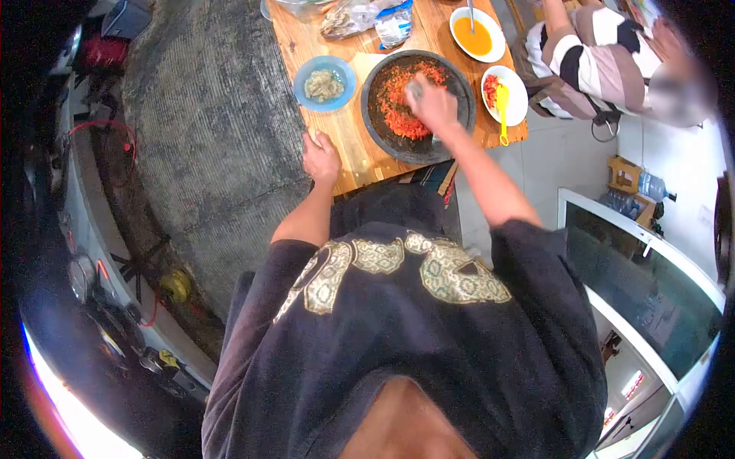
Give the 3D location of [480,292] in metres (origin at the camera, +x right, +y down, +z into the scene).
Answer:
(0.089, 0.051, 0.175)

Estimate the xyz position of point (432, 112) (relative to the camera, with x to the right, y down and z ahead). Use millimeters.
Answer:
(110, -217, 381)

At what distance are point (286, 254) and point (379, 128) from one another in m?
0.326

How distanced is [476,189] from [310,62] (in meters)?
0.425

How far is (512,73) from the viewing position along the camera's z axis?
424 mm

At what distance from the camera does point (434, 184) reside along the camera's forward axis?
0.592 m

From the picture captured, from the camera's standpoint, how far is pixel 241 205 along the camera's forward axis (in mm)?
1224

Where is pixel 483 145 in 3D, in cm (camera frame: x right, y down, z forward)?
(29.2, -22.5, 54.1)

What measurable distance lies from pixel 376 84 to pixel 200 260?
1550 mm

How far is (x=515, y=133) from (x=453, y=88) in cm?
24.1

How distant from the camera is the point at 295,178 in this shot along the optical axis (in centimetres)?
122.1

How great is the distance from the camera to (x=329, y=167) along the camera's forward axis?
0.482 m

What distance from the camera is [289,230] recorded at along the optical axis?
300 mm

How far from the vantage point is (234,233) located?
1274mm

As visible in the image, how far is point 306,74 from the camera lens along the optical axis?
1.342 ft

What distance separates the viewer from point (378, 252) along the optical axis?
23.5cm

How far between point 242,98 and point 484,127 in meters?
1.160
